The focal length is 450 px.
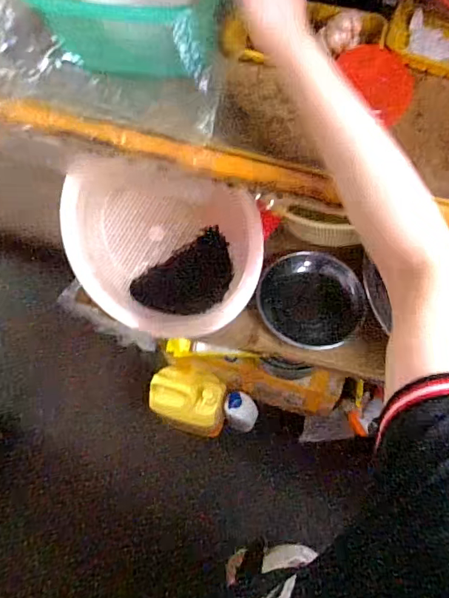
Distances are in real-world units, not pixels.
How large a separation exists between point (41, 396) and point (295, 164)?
4.676 ft

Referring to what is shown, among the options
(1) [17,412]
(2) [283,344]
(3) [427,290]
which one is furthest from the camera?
(1) [17,412]

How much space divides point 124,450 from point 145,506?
17.9 cm

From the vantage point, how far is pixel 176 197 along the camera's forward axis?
771 mm

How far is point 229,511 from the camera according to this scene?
1.329 metres

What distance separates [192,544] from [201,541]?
2.6 centimetres

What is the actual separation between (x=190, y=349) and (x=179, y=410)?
26.3 centimetres

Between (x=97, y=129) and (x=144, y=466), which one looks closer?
(x=97, y=129)

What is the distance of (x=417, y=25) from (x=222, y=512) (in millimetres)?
1277

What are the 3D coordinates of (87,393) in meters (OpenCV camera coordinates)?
(-0.431, 0.301, 1.546)

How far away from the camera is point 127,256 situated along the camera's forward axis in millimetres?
749

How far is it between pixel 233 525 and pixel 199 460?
20.1 centimetres

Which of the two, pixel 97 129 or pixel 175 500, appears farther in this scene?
pixel 175 500

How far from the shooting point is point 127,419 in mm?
1533

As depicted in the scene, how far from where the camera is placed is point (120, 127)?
0.457 metres

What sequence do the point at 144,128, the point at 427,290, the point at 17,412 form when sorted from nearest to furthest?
the point at 427,290 → the point at 144,128 → the point at 17,412

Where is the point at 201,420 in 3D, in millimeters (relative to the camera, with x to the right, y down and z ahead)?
(-49, 311, 1206)

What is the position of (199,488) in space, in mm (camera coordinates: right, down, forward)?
(-60, 550, 1375)

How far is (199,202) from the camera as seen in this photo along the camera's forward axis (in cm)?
78.1

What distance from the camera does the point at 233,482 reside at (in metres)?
1.349

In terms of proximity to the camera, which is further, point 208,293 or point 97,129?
point 208,293

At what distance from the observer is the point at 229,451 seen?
137.0 cm

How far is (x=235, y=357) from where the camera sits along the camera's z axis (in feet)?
3.635
